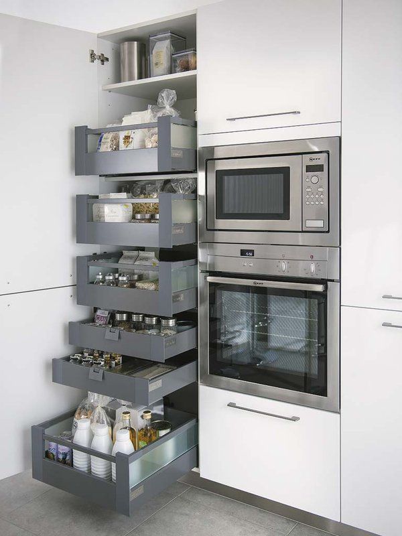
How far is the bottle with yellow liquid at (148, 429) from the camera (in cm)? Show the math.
Edges: (147, 410), (147, 445)
True size: about 14.7 cm
Size in pixels = 445 - 410 = 35 px
Focal length: about 550 px
Depth = focal length * true size / size in pixels = 550 * 14.7 / 35 = 231.0 cm
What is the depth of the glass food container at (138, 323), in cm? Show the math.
Edges: (137, 313), (137, 331)
True size: about 7.8 cm
Size in pixels = 331 - 313 = 18 px
Depth = focal length * true size / size in pixels = 550 * 7.8 / 18 = 238.3 cm
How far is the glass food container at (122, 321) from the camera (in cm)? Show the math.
Edges: (121, 312), (121, 329)
True size: about 7.6 cm
Size in pixels = 329 - 312 = 17 px
Depth = focal length * true size / size in pixels = 550 * 7.6 / 17 = 245.9 cm
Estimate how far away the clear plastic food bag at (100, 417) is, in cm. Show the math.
Edges: (109, 397), (109, 435)
True size: about 16.2 cm
Size in pixels = 435 - 397 = 38 px
Depth = focal length * true size / size in pixels = 550 * 16.2 / 38 = 234.5 cm
